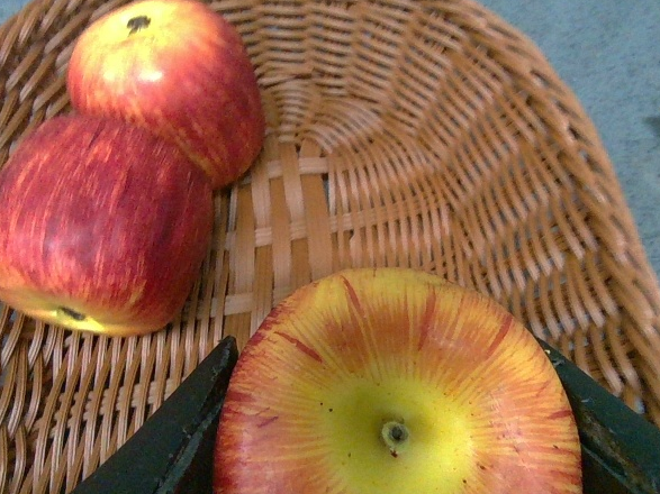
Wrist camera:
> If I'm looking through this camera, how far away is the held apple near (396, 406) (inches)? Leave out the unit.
2.8
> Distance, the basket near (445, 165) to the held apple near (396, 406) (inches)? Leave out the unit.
6.2
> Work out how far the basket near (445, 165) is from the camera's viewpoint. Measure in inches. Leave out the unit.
8.2
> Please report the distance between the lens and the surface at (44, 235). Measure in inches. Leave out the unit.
4.6
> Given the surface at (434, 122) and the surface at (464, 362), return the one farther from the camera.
surface at (434, 122)
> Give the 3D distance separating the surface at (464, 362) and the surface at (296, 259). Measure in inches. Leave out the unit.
4.9
